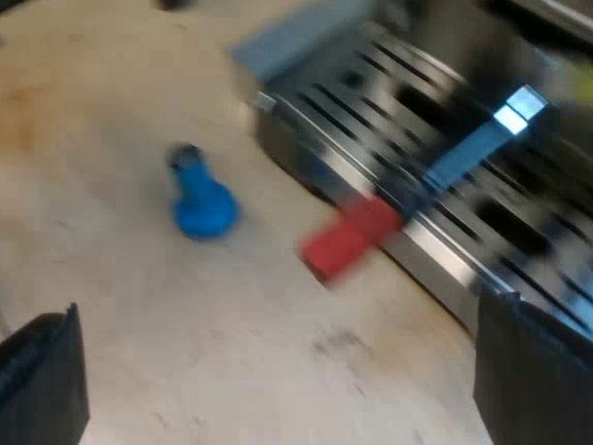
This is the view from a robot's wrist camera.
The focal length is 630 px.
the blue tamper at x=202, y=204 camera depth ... 18.3 inches
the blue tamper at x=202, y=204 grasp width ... 1.7 inches
